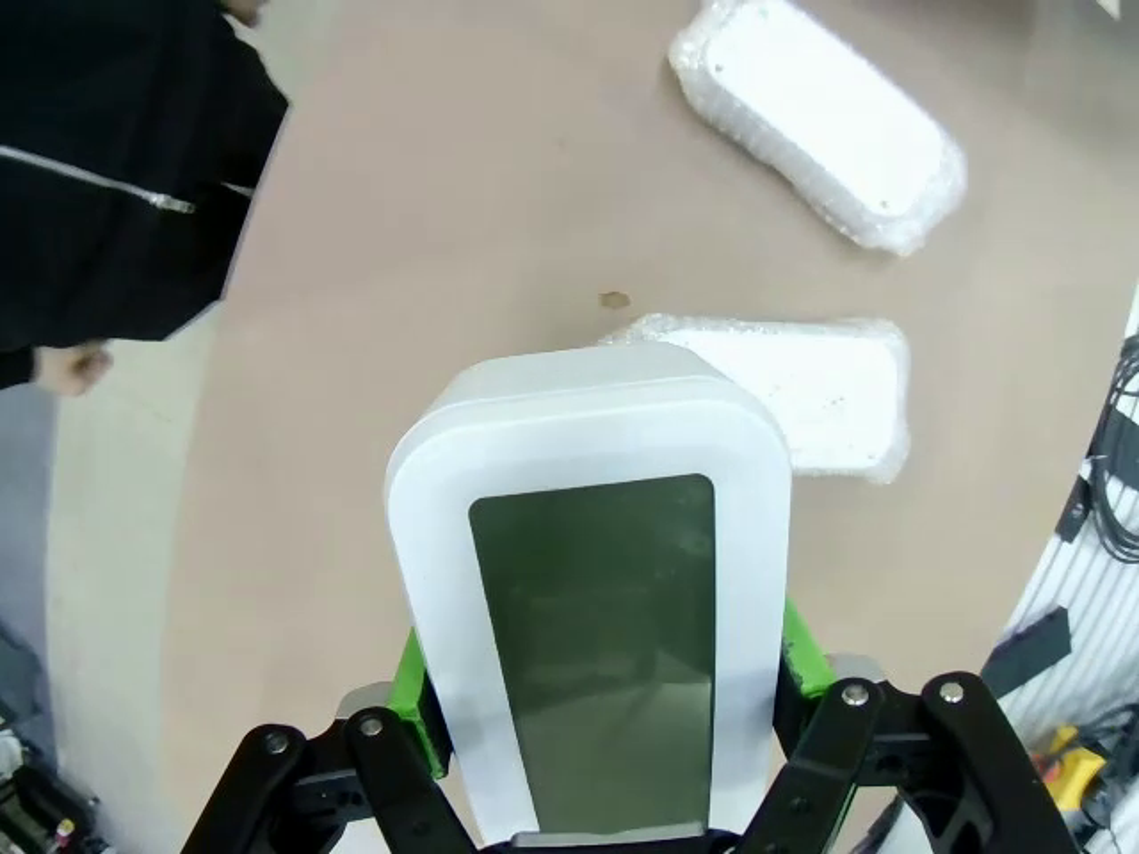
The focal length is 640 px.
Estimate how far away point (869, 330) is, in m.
0.315
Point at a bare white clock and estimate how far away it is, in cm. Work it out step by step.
Pixel: (597, 570)
Edge pixels: (408, 597), (783, 583)
Size in pixels = sqrt((783 - 408)^2 + (597 - 583)^2) = 375 px
Real size: about 6.6 cm
Distance from the camera = focal length * real size / size in pixels = 640 * 6.6 / 375 = 11.3 cm
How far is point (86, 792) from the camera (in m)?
1.670
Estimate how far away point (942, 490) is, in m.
0.371
